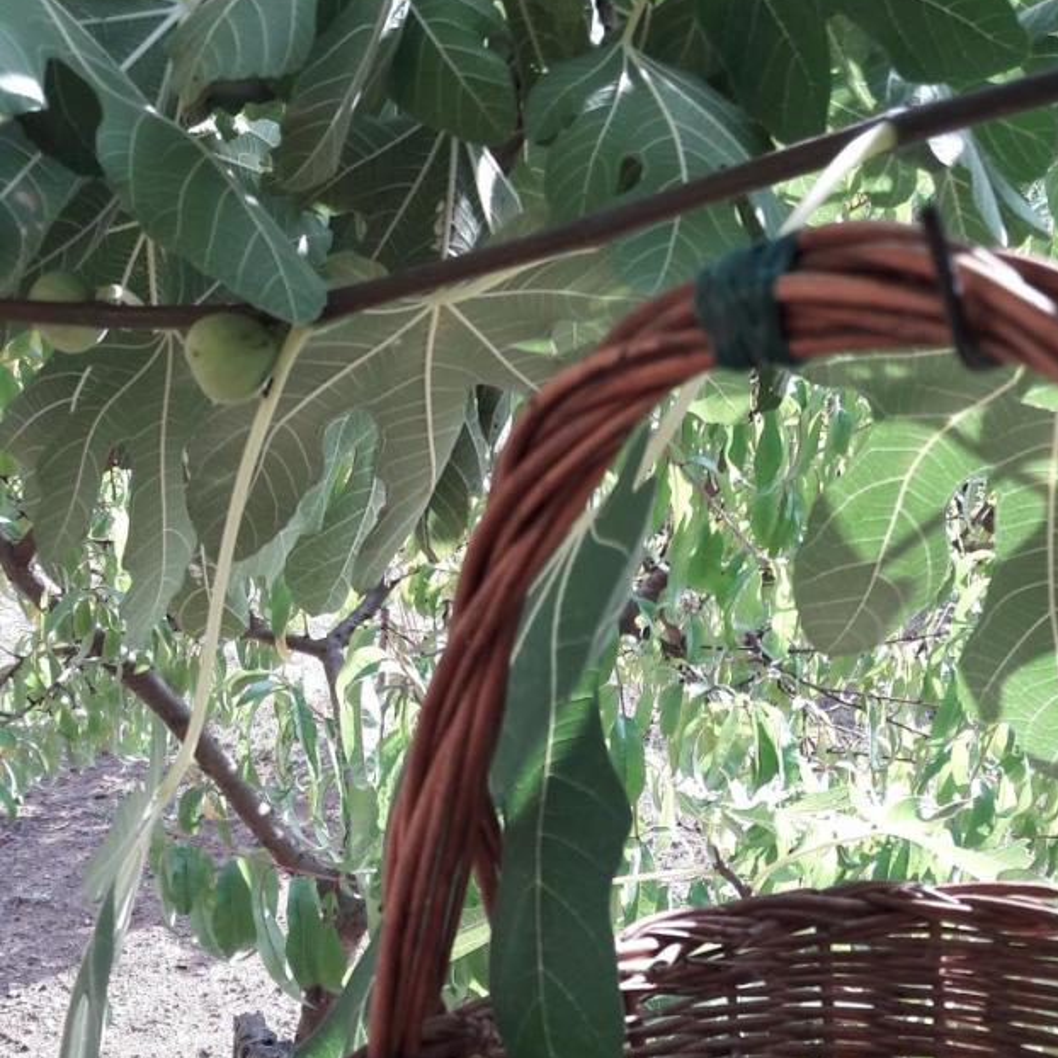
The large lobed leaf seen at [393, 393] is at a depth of 70.3 cm.
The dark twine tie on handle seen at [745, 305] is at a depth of 50.8 cm.
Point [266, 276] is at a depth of 59.5 cm.
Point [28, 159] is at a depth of 61.5 cm.
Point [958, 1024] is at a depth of 76.6 cm.
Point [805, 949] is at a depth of 75.9 cm.
